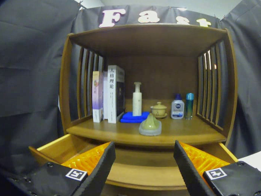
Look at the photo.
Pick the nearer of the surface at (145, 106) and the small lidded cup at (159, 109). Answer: small lidded cup at (159, 109)
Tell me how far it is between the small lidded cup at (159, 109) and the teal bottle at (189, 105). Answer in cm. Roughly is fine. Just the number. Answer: 14
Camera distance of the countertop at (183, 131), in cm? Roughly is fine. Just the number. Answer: 37
